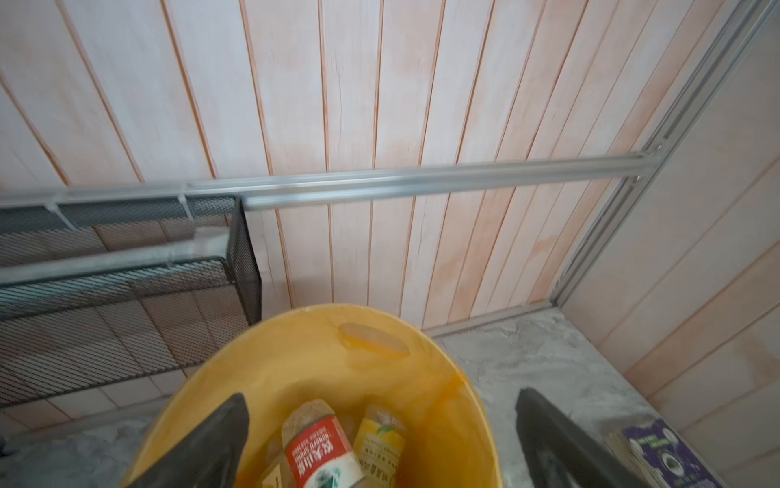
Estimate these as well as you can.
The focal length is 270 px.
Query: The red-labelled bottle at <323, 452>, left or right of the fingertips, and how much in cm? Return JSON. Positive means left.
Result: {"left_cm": 5.0}
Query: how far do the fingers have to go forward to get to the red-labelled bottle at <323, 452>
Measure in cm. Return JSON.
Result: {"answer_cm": 8.2}
